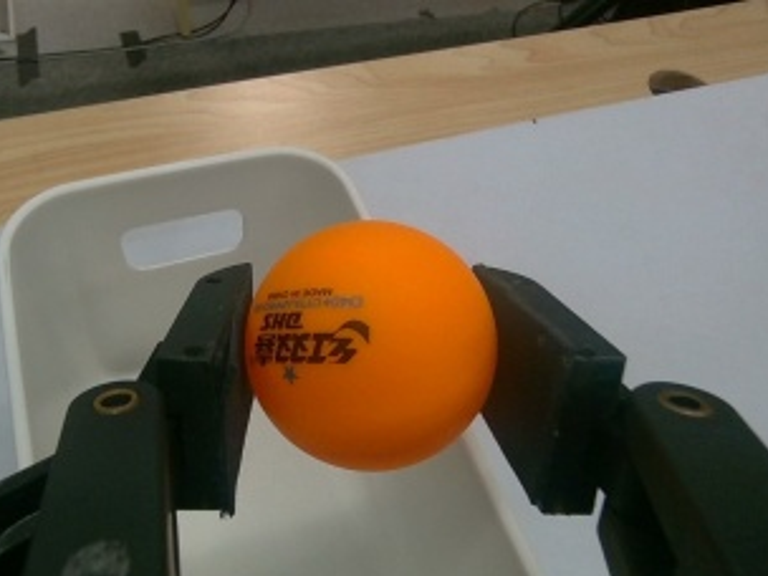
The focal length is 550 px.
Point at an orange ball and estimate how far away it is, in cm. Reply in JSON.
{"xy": [370, 322], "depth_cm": 8.1}
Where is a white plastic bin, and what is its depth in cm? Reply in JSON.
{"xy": [337, 536], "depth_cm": 20.5}
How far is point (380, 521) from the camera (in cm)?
20.4
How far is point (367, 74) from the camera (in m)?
0.378
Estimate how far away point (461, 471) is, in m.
0.137
